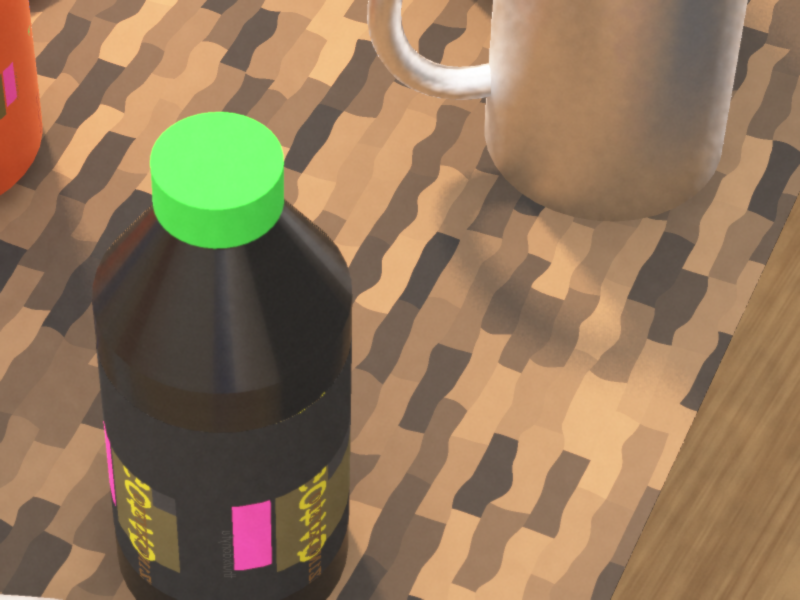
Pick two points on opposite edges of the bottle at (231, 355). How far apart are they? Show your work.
True span ≈ 6.1 cm
Opposite edges: (97, 355), (351, 355)
Apparent span = 351 − 97 = 254 px
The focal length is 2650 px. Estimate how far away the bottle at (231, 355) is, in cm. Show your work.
Distance = focal length × true span ÷ apparent span = 2650 × 6.1 ÷ 254 = 63.6 cm
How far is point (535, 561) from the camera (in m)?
0.709
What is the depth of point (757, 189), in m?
0.798
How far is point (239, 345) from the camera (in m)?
0.607
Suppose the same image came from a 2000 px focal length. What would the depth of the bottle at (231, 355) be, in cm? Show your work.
Distance = focal length × true span ÷ apparent span = 2000 × 6.1 ÷ 254 = 48.0 cm
